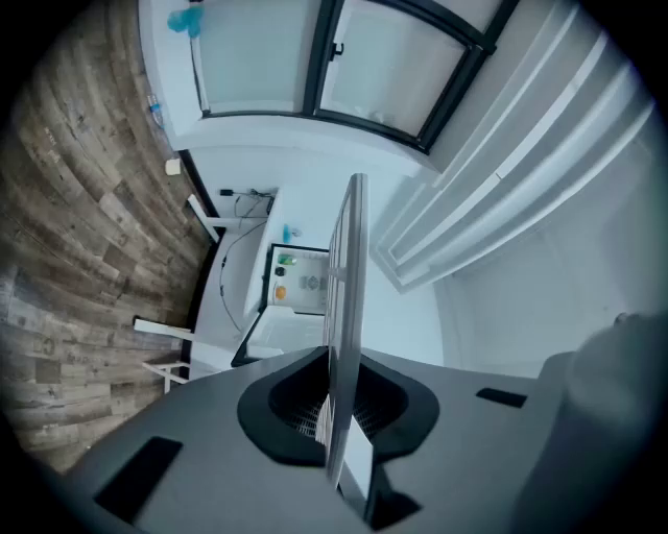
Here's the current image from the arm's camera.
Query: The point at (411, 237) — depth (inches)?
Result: Around 56.6 inches.
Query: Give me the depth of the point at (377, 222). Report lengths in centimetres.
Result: It's roughly 136.7 centimetres from the lens.
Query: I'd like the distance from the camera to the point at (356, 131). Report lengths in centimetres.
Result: I'd estimate 78.6 centimetres.
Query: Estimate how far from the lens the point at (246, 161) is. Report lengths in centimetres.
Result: 80.4 centimetres or so.
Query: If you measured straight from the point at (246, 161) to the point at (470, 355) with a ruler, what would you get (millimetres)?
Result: Looks like 2938 millimetres.
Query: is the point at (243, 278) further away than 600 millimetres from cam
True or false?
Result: True
